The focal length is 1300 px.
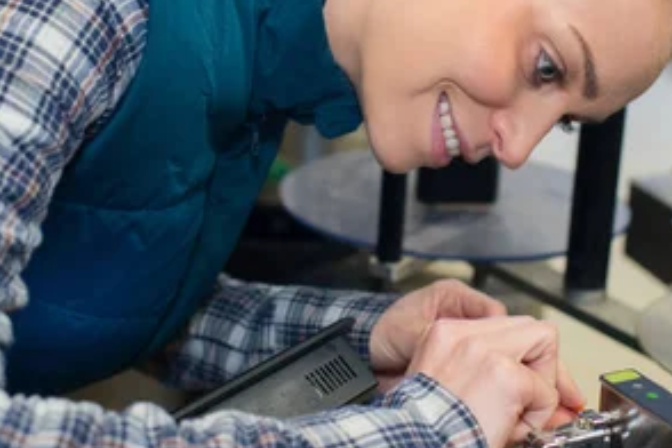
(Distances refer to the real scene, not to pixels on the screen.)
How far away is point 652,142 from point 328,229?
6.79 ft

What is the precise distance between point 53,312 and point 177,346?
269 millimetres

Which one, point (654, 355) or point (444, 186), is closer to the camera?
point (654, 355)

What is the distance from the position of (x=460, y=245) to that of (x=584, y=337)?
0.47 ft

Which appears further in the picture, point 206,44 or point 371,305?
point 371,305

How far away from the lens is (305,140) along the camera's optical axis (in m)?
2.14

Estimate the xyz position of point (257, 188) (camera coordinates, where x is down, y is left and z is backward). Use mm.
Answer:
(-27, 60, -990)

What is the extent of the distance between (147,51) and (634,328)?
0.57 metres

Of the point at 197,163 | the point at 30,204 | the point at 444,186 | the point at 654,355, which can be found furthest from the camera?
the point at 444,186

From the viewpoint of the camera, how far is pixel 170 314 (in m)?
0.95

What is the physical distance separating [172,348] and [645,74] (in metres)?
0.47

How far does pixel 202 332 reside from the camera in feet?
3.56

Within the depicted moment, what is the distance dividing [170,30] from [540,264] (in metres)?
0.67

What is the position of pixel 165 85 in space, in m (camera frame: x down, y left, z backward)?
(-0.08, 0.10, -0.74)

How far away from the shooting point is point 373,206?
128 cm

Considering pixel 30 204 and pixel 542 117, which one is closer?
pixel 30 204

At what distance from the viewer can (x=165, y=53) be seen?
0.73m

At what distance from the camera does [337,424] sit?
28.5 inches

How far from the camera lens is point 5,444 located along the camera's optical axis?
626 millimetres

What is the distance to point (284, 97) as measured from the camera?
926 mm

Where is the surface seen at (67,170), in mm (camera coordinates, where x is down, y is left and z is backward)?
(-32, 158, -769)

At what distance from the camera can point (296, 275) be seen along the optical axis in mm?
1521

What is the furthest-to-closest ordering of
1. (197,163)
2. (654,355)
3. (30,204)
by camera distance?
(654,355) > (197,163) > (30,204)
